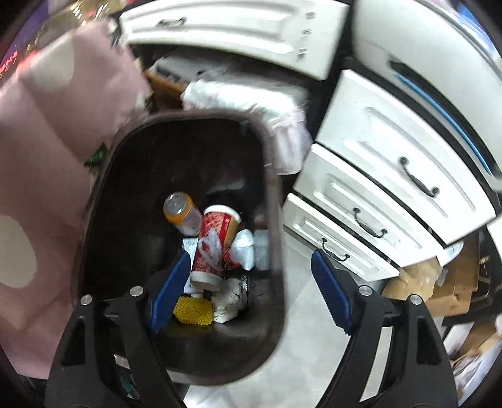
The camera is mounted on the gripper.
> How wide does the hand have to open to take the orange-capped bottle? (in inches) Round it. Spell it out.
two inches
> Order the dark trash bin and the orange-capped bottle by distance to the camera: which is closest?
the dark trash bin
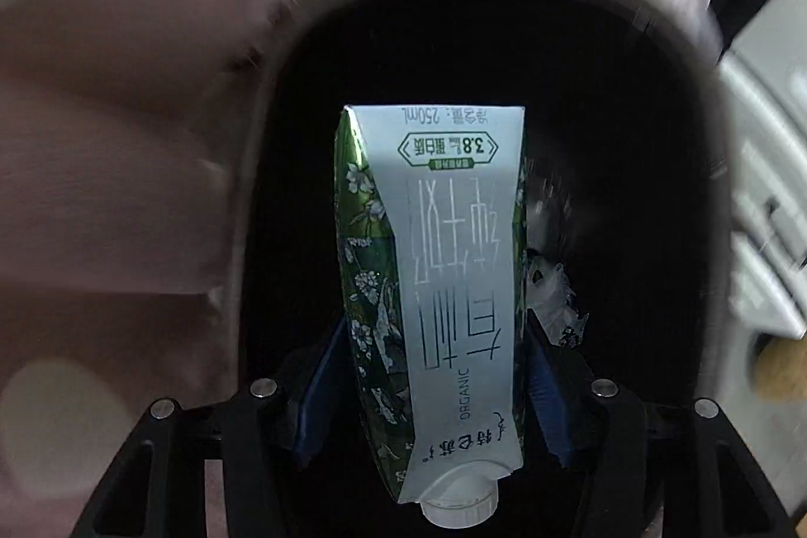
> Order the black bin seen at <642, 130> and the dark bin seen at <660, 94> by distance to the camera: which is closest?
the dark bin
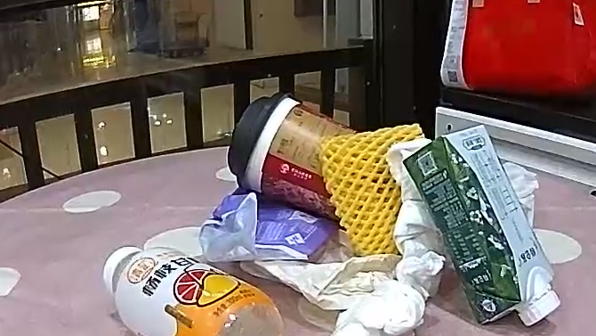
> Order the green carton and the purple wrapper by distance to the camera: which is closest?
the green carton
